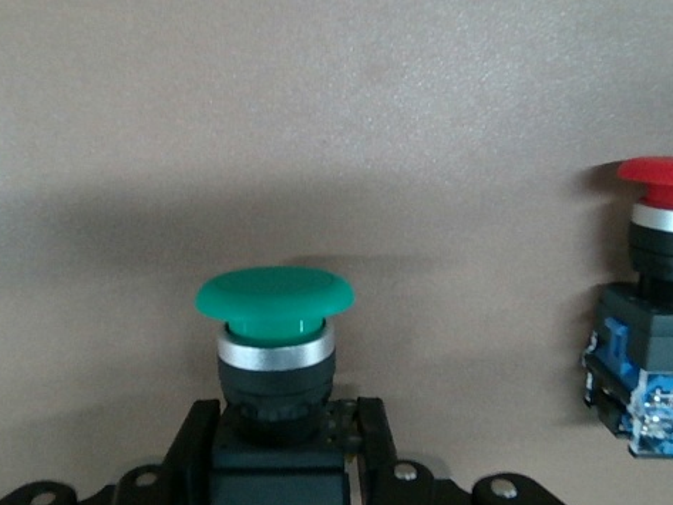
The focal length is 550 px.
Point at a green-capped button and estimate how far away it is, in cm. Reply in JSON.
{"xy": [271, 305], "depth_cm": 12.2}
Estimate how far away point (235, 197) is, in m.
0.159
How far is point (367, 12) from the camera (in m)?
0.152
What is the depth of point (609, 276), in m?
0.161
